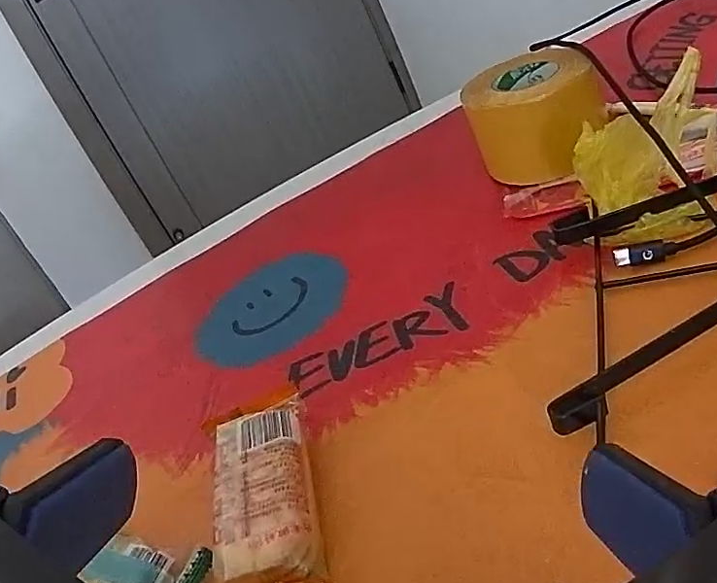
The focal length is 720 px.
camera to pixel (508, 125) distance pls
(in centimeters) Around 37.3 centimeters.
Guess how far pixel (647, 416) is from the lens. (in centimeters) Around 24.9 centimeters.
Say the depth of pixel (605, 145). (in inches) Around 12.6 inches.
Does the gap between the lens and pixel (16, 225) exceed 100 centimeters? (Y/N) Y.
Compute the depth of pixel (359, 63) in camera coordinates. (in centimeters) Around 193.1 centimeters.
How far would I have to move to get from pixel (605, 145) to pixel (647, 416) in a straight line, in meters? Around 0.135 meters.
